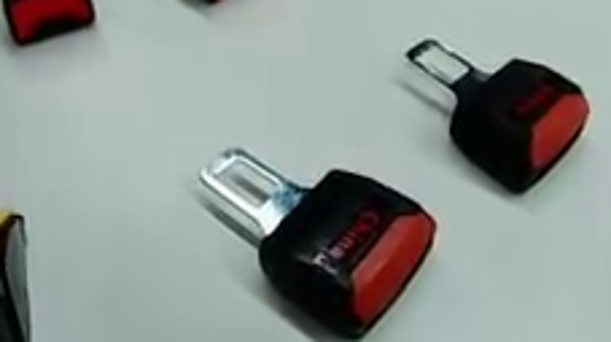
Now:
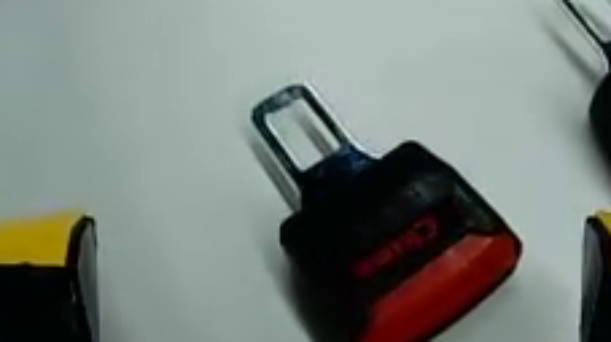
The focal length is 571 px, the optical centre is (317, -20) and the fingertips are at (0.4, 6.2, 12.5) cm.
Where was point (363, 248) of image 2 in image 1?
[328, 241]
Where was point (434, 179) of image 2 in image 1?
[361, 189]
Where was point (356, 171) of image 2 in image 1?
[297, 200]
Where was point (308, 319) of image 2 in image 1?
[290, 313]
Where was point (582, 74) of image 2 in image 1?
[437, 110]
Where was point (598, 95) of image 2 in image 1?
[453, 121]
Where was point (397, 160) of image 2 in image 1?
[327, 184]
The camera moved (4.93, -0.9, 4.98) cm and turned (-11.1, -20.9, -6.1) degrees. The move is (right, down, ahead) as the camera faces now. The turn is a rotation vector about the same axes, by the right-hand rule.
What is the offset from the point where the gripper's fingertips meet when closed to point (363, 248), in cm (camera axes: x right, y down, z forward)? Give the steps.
Same point in image 1: (328, 241)
Lens distortion: large, but it mostly cancels out here
With the camera's turn undone = (328, 241) rotated by (11.1, 20.9, 6.1) degrees = (516, 139)
Parallax in x = 516 - 363 = 153 px
Pixels from centre = 516 - 317 = 199 px
Depth = (focal length * move right - pixels from centre * move ahead) / parallax = (571 * 4.93 - 199 * 4.98) / 153 = (2815.03 - 991.02) / 153 = 1824.01 / 153 = 11.9 cm
Right of the camera: about 1.1 cm
Down from the camera: about 6.0 cm
From the fingertips = (right, down, depth) - fingertips = (1.1, 6.0, 11.9) - (0.4, 6.2, 12.5) = (0.7, -0.2, -0.6) cm
Would the fingertips close on that exact spot? yes
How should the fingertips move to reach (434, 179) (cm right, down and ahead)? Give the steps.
Same point in image 1: (361, 189)
Lens distortion: large, but it mostly cancels out here
With the camera's turn undone = (361, 189) rotated by (11.1, 20.9, 6.1) degrees = (560, 98)
Parallax in x = 560 - 434 = 126 px
Pixels from centre = 560 - 317 = 243 px
Depth = (focal length * move right - pixels from centre * move ahead) / parallax = (571 * 4.93 - 243 * 4.98) / 126 = (2815.03 - 1210.14) / 126 = 1604.89 / 126 = 12.7 cm
Right of the camera: about 2.8 cm
Down from the camera: about 4.7 cm
From the fingertips = (right, down, depth) - fingertips = (2.8, 4.7, 12.7) - (0.4, 6.2, 12.5) = (2.4, -1.5, 0.2) cm
Would the fingertips close on that exact spot? maybe
